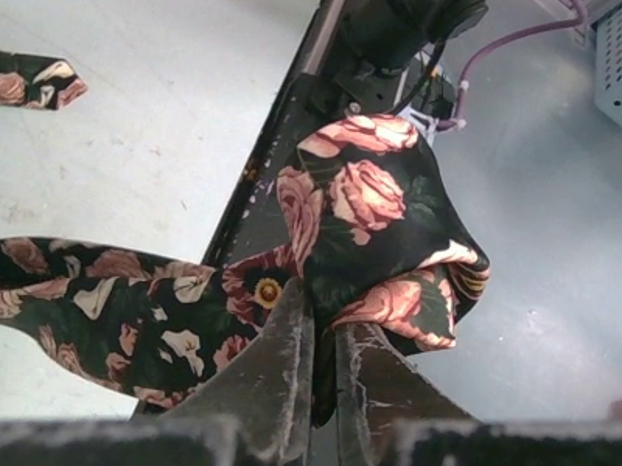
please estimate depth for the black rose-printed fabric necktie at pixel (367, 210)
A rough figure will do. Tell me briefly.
0.12 metres or so.
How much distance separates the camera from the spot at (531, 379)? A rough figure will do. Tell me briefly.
I'd estimate 0.53 metres.
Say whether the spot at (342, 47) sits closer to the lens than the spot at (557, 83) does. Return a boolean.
True
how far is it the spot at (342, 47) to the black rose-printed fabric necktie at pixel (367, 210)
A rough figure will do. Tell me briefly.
Looks like 0.46 metres.
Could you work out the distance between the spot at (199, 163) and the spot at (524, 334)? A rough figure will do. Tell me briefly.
Just about 0.30 metres.
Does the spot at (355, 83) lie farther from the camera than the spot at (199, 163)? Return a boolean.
True
